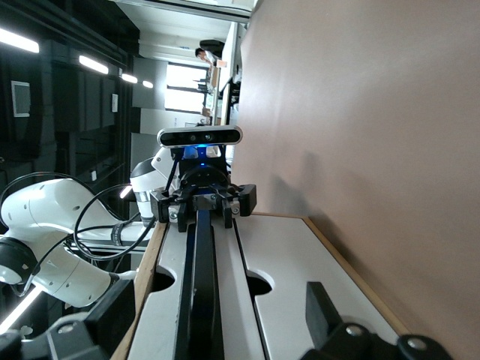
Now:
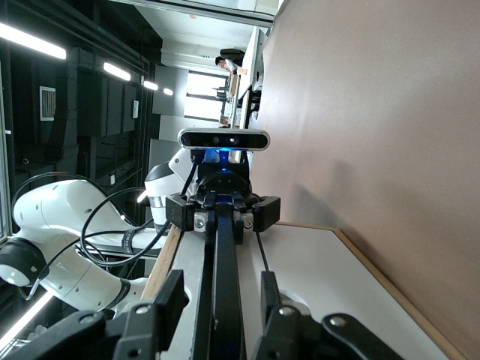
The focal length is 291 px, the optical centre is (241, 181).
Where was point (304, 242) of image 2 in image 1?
[275, 229]
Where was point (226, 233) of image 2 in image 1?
[205, 222]
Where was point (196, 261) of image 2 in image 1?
[181, 248]
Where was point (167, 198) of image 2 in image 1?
[150, 193]
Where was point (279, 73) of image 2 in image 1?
[256, 70]
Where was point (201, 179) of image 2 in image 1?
[182, 175]
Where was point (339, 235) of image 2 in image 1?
[307, 222]
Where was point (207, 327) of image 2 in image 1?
[189, 299]
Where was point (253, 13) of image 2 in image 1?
[230, 8]
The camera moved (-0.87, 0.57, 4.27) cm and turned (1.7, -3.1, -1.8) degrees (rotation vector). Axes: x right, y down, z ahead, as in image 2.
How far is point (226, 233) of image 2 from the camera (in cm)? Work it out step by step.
Match in image 1: (205, 222)
Lens distortion: small
With the camera's turn undone = (205, 222) rotated by (-1.7, 3.1, 1.8) degrees = (219, 230)
Parallax in x = 219 − 226 = -7 px, too small to triangulate
Depth ≈ 21.9 cm
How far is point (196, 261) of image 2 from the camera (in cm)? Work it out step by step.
Match in image 1: (181, 248)
Lens distortion: small
With the camera's turn undone = (181, 248) rotated by (-1.7, 3.1, 1.8) degrees = (195, 255)
Parallax in y = 255 − 261 = -6 px, too small to triangulate
Depth ≈ 23.9 cm
